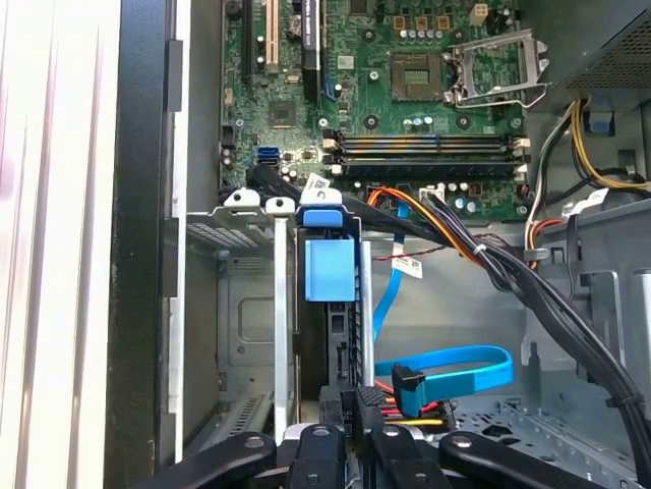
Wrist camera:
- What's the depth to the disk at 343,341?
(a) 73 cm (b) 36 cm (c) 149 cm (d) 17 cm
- (d)
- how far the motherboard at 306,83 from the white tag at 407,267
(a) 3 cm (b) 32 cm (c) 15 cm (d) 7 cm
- (c)
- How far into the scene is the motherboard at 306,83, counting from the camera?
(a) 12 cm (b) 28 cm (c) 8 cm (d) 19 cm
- (b)
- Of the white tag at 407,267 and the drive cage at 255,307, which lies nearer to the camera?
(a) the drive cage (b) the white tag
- (b)
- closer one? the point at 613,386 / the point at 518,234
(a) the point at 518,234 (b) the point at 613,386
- (b)
